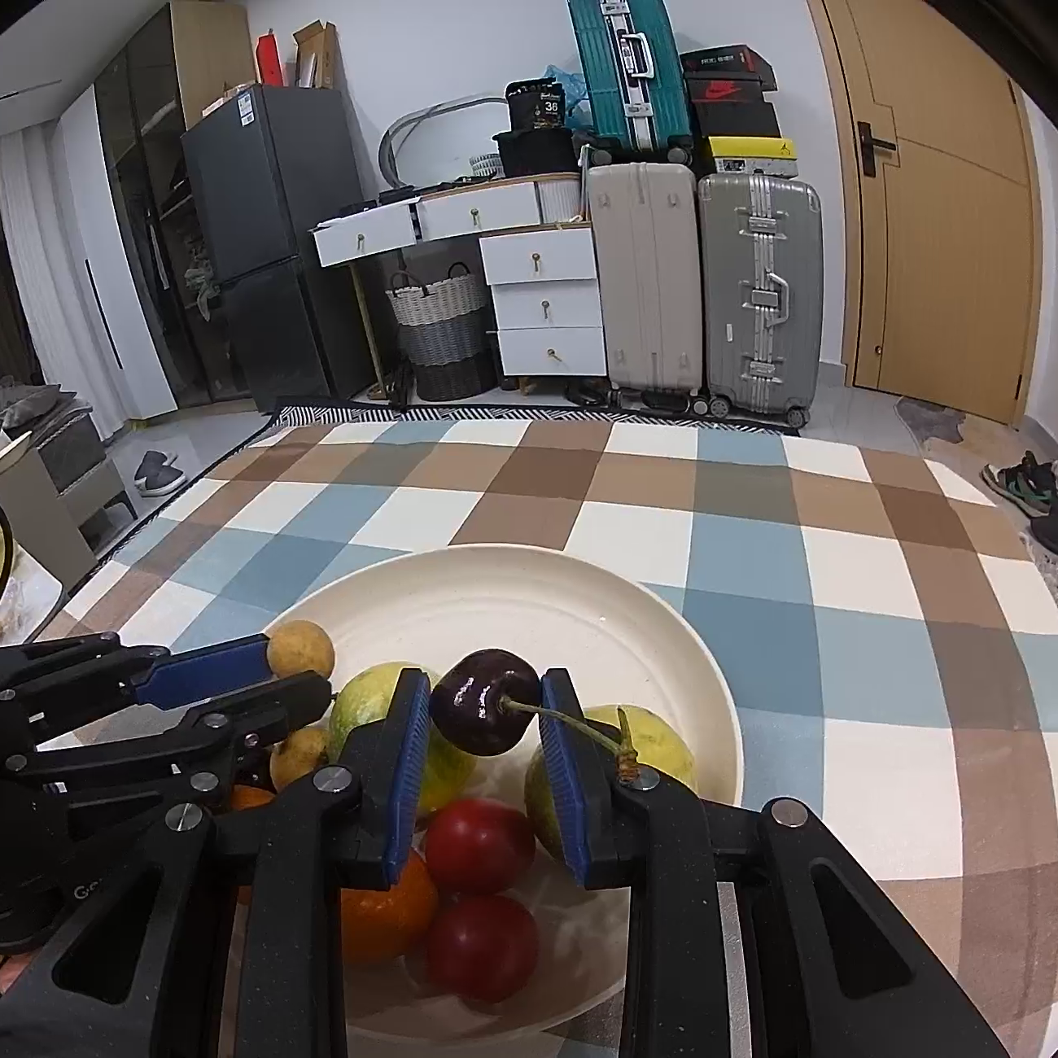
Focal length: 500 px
- the dark cherry near <469, 714> real width (centimeters): 2.4
- the red tomato near <483, 942> camera depth (centimeters): 10.4
- 3D distance between the dark cherry near <469, 714> and the white plate near <429, 608> (centimeters): 12.7
- larger camera distance the dark cherry near <469, 714> or the white plate near <429, 608>: white plate
